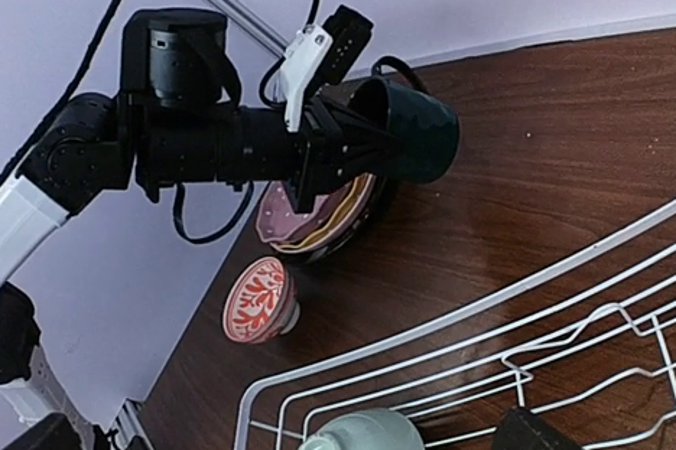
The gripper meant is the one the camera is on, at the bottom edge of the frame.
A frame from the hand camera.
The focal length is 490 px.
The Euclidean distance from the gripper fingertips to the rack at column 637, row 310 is 0.33 m.
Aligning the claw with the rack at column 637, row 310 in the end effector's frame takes 0.26 m to the right and 0.11 m down.
